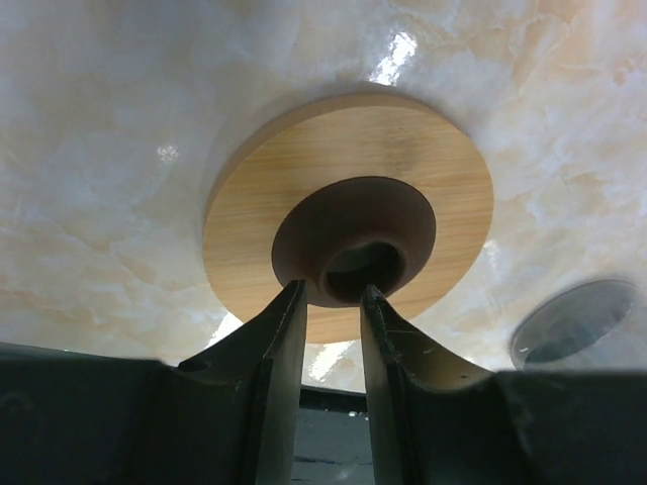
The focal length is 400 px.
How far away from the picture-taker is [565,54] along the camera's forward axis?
0.457ft

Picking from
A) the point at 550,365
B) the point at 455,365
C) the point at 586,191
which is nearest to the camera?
the point at 455,365

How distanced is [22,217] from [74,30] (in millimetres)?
68

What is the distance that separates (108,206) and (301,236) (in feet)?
0.228

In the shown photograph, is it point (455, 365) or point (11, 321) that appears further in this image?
point (11, 321)

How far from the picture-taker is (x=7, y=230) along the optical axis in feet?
0.449

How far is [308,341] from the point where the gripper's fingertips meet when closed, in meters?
0.053

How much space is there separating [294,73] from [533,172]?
0.369 feet

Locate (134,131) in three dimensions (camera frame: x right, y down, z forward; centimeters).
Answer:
(-6.2, -3.6, 12.5)

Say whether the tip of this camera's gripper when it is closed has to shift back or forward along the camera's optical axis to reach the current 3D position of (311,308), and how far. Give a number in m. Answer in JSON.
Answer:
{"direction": "forward", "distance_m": 0.027}

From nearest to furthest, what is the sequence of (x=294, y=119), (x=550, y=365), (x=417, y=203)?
(x=294, y=119)
(x=417, y=203)
(x=550, y=365)

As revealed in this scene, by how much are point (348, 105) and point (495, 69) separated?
5.6 centimetres

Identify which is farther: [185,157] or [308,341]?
[308,341]

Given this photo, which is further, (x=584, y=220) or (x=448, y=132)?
(x=584, y=220)

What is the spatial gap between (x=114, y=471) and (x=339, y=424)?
0.270 metres

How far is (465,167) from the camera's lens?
0.146 meters

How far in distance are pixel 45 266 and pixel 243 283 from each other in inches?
2.93

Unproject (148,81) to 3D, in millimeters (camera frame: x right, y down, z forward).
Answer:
(-54, -48, 117)

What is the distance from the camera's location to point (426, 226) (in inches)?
6.11

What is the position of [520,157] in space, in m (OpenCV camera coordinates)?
(0.080, -0.036, 0.164)

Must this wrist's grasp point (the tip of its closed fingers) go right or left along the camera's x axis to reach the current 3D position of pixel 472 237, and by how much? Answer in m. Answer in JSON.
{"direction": "right", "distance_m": 0.061}

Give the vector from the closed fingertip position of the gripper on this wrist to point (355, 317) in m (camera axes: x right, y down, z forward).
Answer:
(0.012, 0.016, 0.039)

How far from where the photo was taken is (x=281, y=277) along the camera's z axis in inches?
6.22

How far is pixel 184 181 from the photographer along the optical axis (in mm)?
139

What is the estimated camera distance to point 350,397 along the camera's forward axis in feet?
0.860

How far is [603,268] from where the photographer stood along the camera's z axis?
229 millimetres

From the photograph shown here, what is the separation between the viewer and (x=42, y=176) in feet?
0.419
